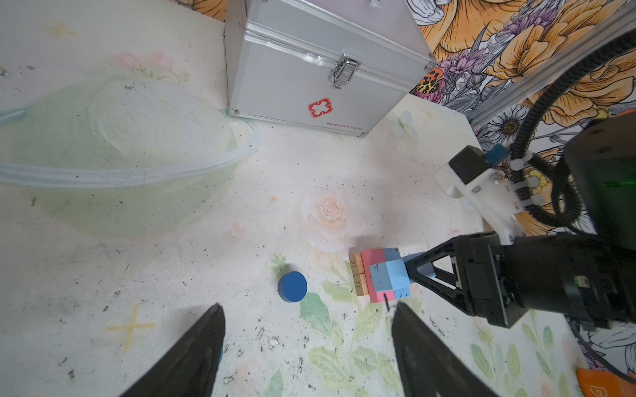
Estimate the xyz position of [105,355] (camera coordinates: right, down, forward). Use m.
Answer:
(-0.160, 0.121, 0.176)

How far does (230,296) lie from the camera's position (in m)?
0.23

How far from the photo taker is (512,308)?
0.18 metres

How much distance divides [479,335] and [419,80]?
0.39m

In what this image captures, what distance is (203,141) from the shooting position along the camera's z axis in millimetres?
283

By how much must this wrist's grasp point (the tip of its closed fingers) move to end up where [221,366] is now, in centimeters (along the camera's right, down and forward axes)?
(-7.9, 9.9, 11.0)

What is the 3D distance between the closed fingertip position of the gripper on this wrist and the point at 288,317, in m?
0.17

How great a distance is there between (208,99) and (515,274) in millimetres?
382

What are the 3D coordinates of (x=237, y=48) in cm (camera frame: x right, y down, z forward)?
(-8.4, -15.4, 25.7)

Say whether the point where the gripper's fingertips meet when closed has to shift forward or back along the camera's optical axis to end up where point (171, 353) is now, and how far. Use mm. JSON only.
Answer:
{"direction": "back", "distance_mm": 26}

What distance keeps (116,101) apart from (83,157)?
74 mm

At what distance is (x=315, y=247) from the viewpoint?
11.53 inches

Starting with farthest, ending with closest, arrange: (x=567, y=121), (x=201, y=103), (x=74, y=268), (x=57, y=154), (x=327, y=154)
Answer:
(x=567, y=121) > (x=327, y=154) > (x=201, y=103) > (x=57, y=154) > (x=74, y=268)

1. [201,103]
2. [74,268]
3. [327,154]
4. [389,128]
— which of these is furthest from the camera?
[389,128]

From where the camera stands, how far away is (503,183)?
20.6cm

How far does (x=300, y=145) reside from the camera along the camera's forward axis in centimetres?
35.2

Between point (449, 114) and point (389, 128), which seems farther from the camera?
point (449, 114)

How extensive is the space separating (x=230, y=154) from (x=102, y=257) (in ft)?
0.52

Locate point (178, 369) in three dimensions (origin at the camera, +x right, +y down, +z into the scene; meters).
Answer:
(-0.037, 0.048, 0.064)

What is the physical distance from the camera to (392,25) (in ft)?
0.93

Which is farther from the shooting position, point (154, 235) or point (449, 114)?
point (449, 114)

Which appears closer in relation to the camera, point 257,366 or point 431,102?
point 257,366

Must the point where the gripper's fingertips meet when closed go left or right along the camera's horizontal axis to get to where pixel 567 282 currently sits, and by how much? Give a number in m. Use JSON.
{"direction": "right", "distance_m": 0.185}

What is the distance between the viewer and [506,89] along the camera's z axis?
662 millimetres

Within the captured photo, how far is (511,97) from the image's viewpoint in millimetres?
663

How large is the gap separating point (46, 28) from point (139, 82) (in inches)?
4.14

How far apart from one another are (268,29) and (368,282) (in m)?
0.29
